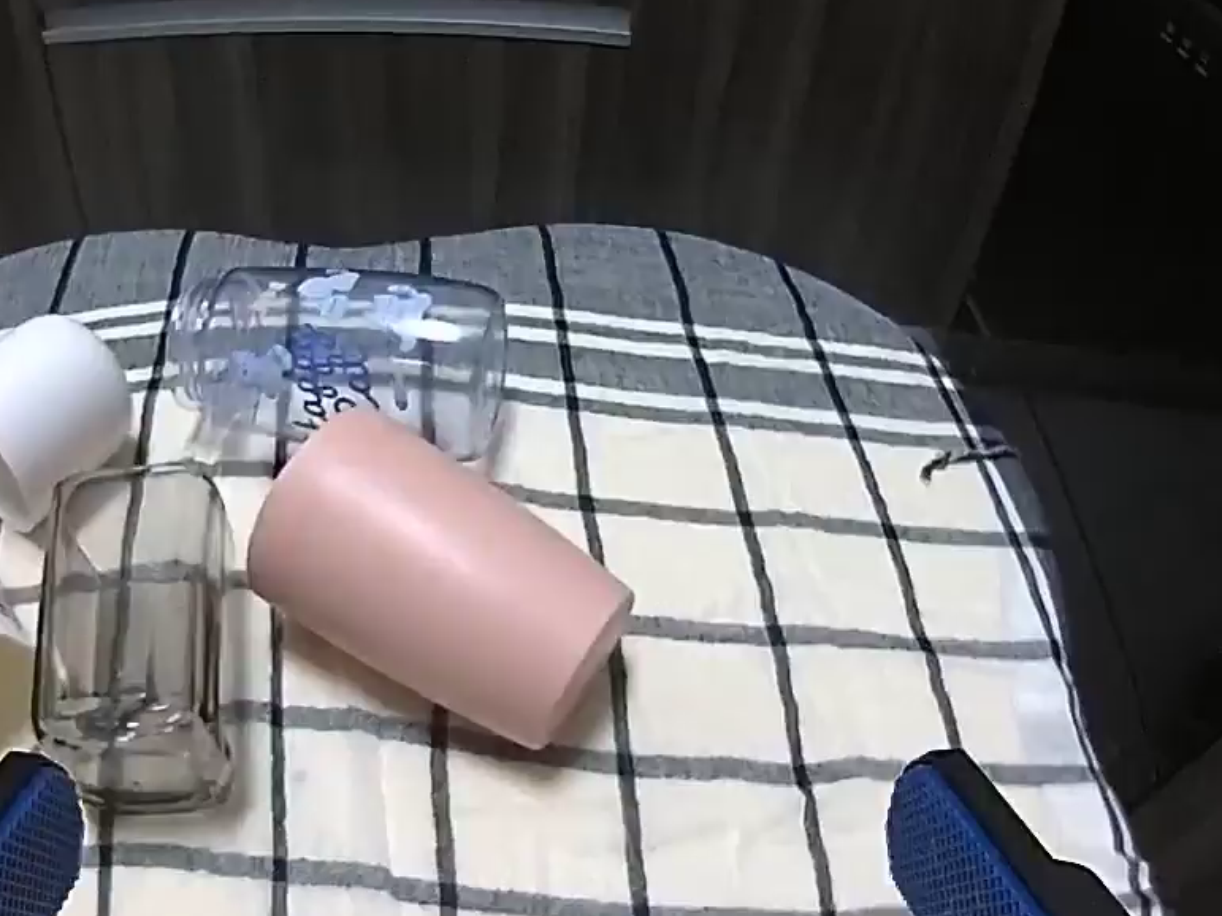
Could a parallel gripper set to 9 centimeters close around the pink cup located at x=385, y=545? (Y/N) Y
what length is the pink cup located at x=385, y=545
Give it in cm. Approx. 11.1 centimeters
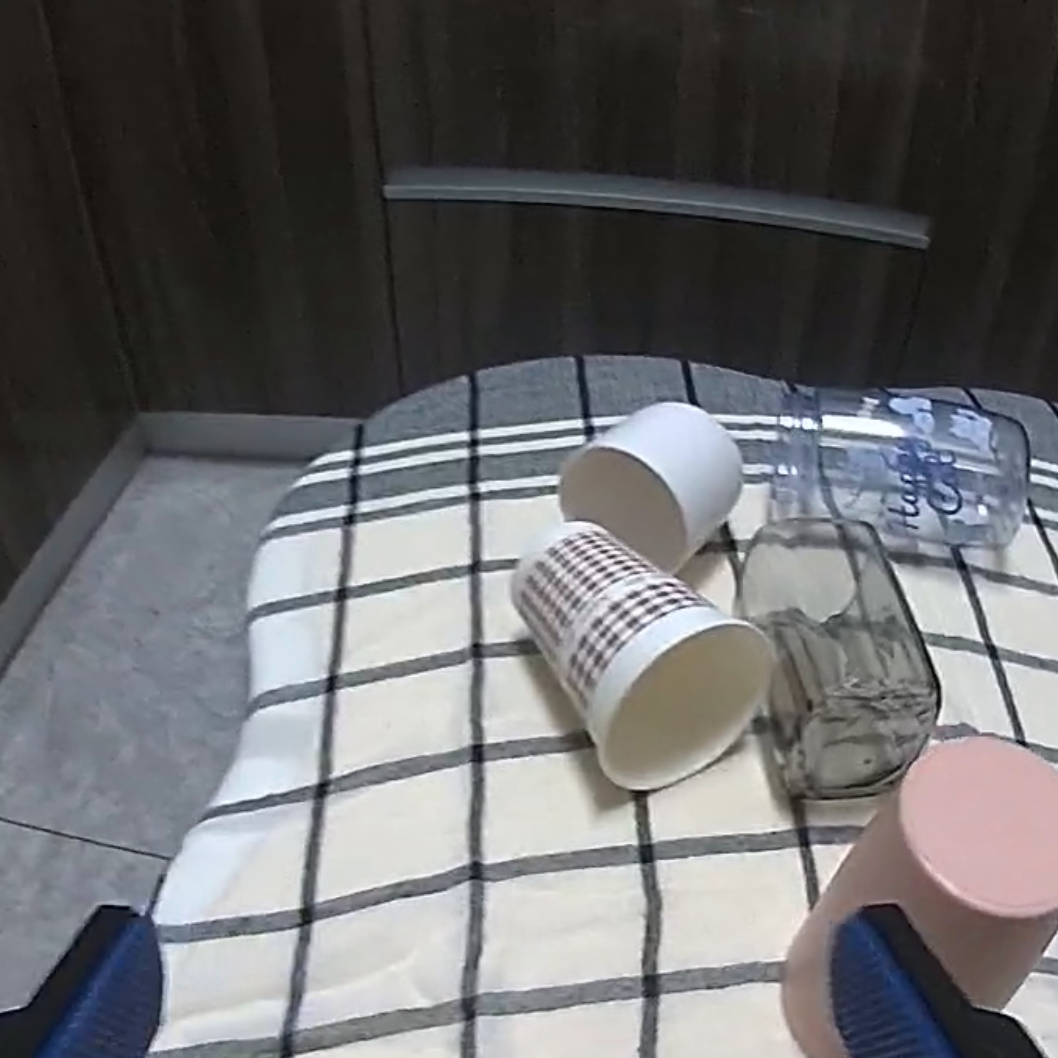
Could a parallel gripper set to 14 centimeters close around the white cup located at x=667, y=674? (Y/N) Y
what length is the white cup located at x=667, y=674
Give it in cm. Approx. 10.5 centimeters
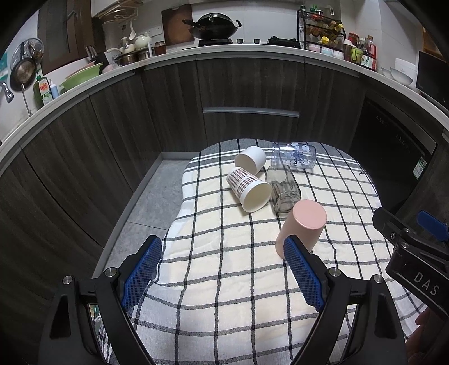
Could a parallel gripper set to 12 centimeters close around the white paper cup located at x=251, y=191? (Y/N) Y
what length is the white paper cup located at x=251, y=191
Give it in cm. Approx. 10.4 centimeters
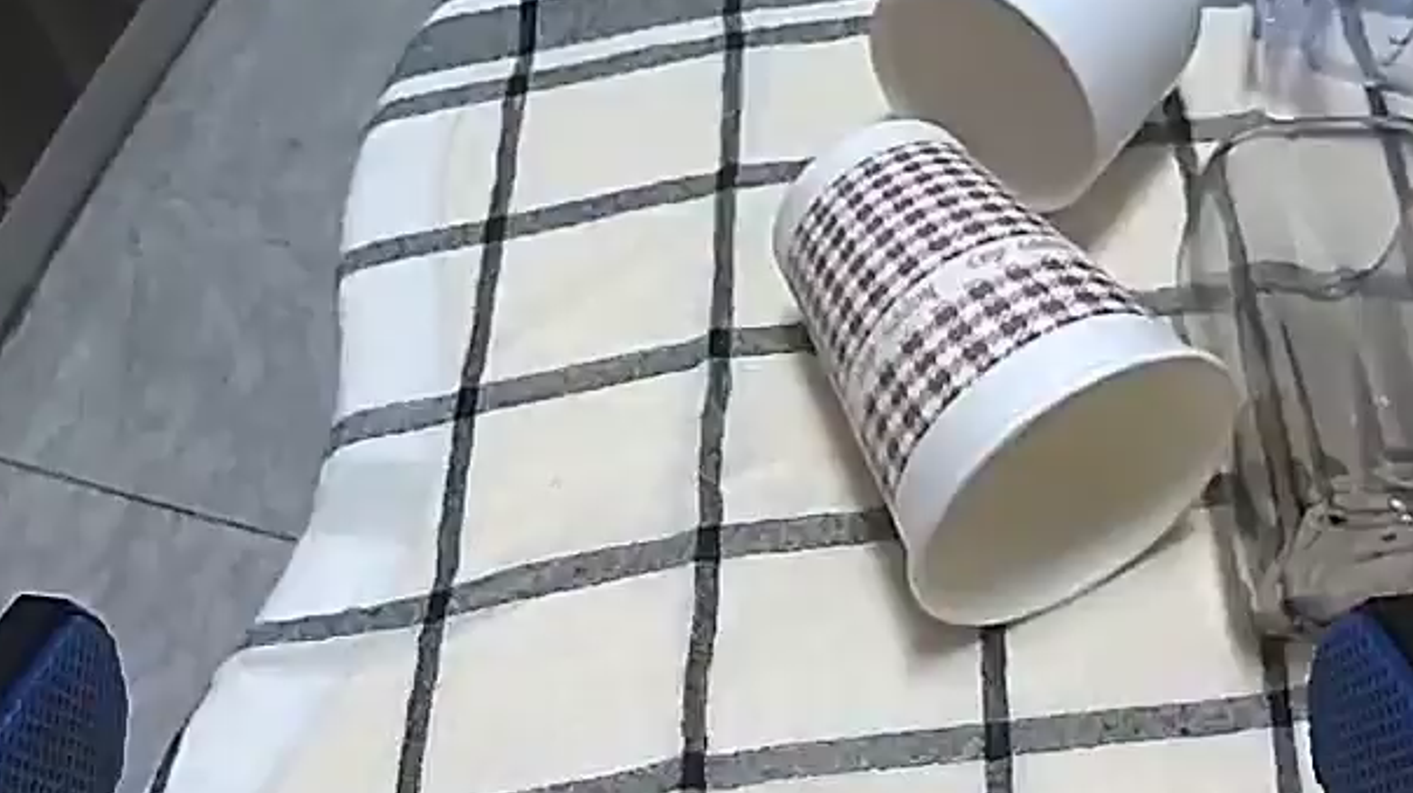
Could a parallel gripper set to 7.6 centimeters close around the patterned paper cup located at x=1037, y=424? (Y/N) Y
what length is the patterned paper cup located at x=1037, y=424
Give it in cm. Approx. 10.6 centimeters
